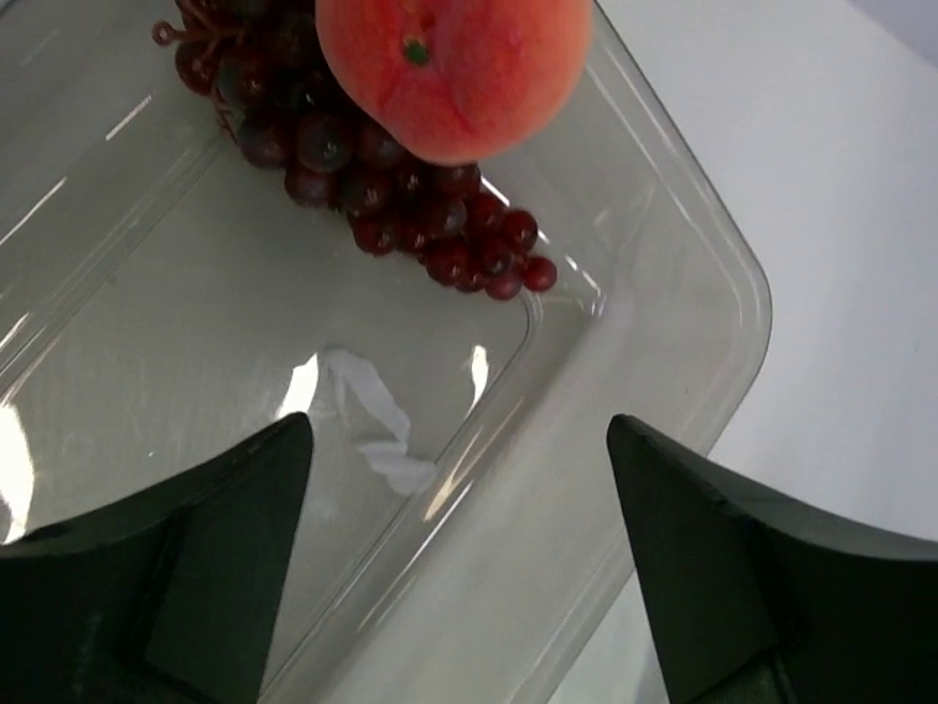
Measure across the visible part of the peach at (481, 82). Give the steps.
Real size ≈ 7.1 cm
Edges: (339, 82), (576, 82)
Size in the image = 576 − 339 = 237 px
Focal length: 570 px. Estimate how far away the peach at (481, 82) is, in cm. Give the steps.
Distance from the camera = focal length × real size ÷ size in the image = 570 × 7.1 ÷ 237 = 17.1 cm
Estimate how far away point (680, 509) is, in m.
0.101
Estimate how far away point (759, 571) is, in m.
0.074
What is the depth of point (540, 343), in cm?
32.7
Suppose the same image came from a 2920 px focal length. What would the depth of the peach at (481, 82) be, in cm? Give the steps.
Distance from the camera = focal length × real size ÷ size in the image = 2920 × 7.1 ÷ 237 = 87.5 cm
